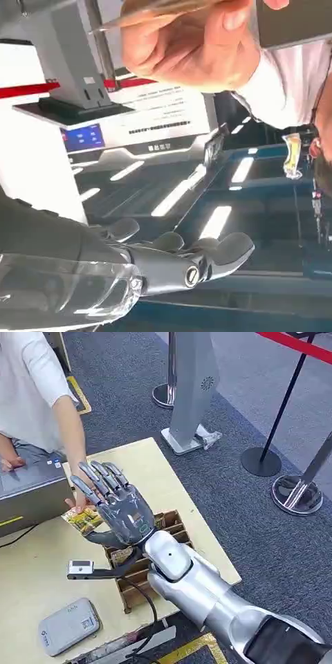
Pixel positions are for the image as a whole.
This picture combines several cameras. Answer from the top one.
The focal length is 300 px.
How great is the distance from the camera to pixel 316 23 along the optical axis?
19.6 cm

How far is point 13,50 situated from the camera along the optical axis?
358.2cm

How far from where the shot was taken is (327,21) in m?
0.192

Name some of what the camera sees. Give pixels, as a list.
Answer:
- card (158, 11)

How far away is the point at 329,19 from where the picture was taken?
0.192 meters

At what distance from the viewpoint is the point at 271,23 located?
0.711 ft

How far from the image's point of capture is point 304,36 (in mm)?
200
